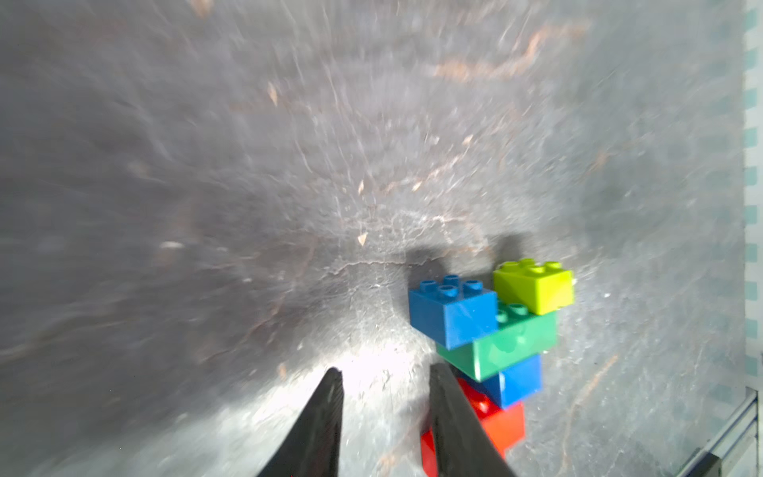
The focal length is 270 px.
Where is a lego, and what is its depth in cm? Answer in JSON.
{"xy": [454, 309], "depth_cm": 12.3}
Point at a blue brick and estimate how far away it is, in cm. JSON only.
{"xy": [515, 383], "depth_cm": 14.0}
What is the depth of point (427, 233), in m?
0.15
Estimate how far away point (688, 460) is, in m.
0.32
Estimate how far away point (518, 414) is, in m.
0.15
